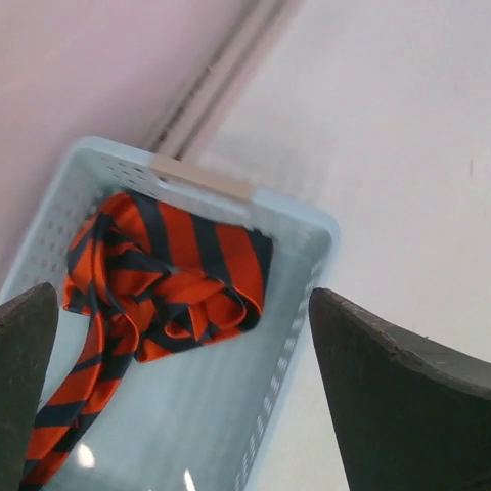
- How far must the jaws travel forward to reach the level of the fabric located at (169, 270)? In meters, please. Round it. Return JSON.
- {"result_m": 0.14}
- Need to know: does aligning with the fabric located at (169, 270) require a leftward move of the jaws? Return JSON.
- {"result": true}
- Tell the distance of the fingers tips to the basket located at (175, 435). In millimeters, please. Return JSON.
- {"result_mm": 244}
